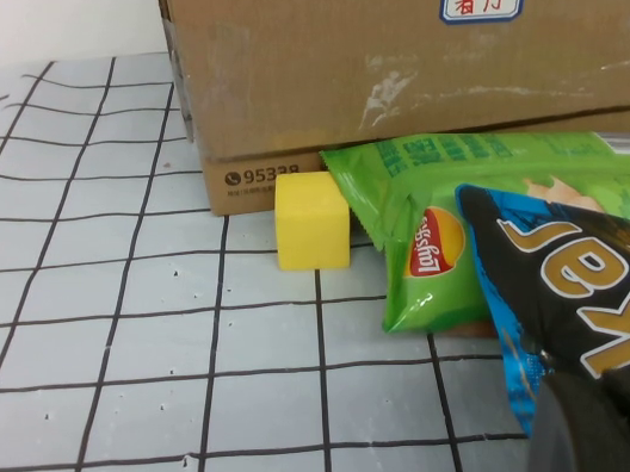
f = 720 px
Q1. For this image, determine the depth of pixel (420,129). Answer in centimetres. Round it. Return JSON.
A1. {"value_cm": 37}

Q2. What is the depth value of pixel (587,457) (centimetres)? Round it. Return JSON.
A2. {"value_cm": 8}

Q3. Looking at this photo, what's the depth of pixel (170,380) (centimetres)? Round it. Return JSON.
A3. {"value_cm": 31}

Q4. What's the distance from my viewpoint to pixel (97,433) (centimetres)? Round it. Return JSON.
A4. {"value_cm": 29}

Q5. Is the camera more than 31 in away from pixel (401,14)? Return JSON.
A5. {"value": false}

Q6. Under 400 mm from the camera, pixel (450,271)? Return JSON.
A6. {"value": true}

